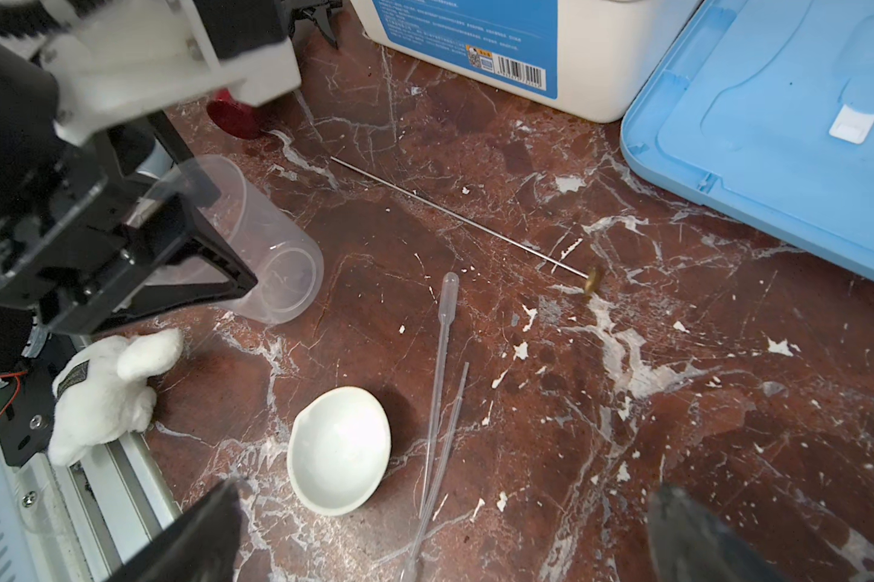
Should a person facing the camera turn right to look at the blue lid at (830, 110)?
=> no
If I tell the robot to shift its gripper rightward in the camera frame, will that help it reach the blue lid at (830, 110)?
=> yes
